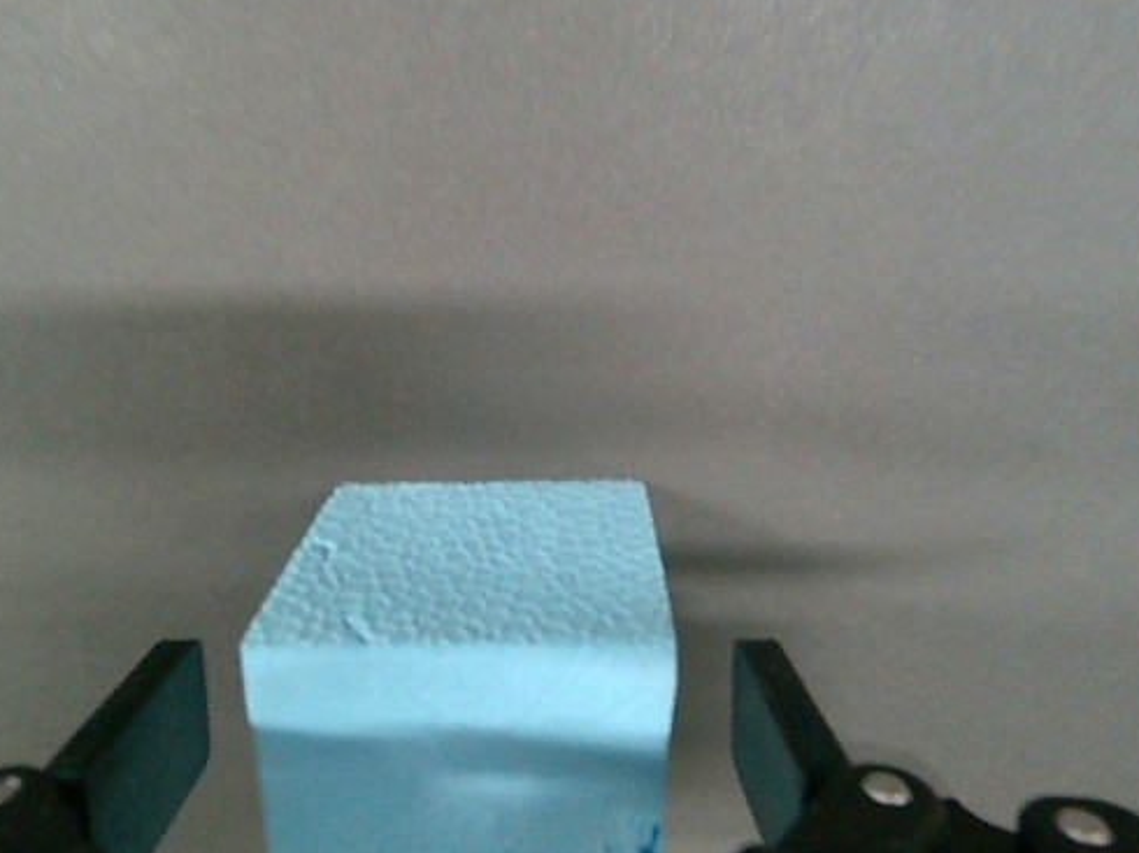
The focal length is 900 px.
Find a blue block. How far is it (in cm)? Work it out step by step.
Pixel: (461, 642)
Edge pixels: (247, 694), (672, 694)
Span in pixels = 672 − 247 = 425 px
Real span ≈ 5.6 cm
Distance from the camera = focal length × real span / span in pixels = 900 × 5.6 / 425 = 11.9 cm
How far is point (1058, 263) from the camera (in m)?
0.16
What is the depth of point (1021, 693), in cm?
18.1
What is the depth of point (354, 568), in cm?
13.9
